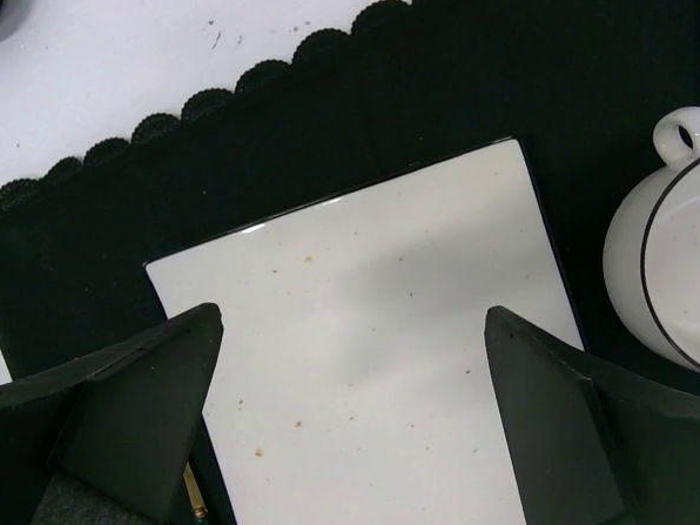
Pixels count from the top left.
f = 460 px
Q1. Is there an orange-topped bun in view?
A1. No

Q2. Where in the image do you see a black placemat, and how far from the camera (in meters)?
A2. x=334, y=120, 0.260 m

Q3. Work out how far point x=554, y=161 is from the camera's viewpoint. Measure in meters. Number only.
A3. 0.239

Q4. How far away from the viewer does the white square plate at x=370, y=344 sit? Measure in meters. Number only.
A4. 0.253

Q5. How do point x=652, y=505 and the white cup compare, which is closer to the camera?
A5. point x=652, y=505

